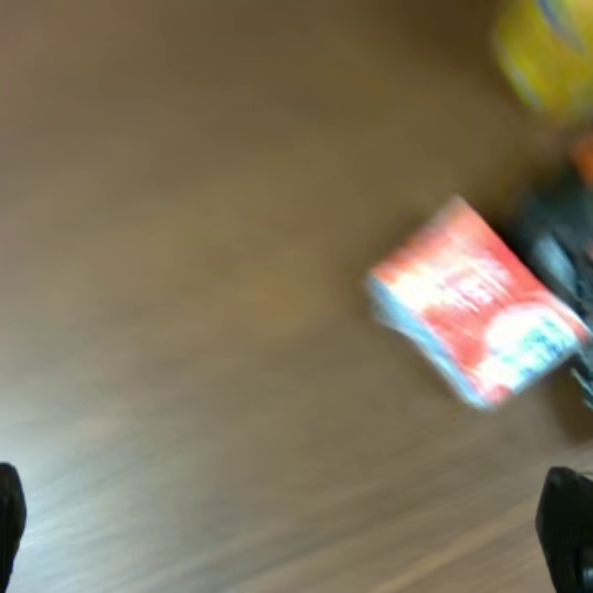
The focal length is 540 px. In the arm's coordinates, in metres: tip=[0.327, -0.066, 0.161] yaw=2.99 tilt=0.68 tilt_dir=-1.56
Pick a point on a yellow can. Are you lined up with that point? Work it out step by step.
Yellow can: pixel (577, 46)
Spot straight below the gripper: (328, 449)
Error right in the picture: about 0.114 m
Error up in the picture: about 0.173 m
Picture right, in the arm's axes = (cos(yaw), sin(yaw)) = (cos(2.99), sin(2.99)) = (-0.989, 0.151)
Picture up, in the arm's axes = (-sin(yaw), cos(yaw)) = (-0.151, -0.989)
Move = error right * picture right + error up * picture up = 0.114 * (-0.989, 0.151) + 0.173 * (-0.151, -0.989) = (-0.139, -0.154) m
Goal = tip + move = (0.327, -0.066) + (-0.139, -0.154) = (0.188, -0.220) m
Distance to move = sqrt((-0.139)^2 + (-0.154)^2) = 0.207 m
Lined up (within 0.02 m)? 0.207 >= 0.02, so no
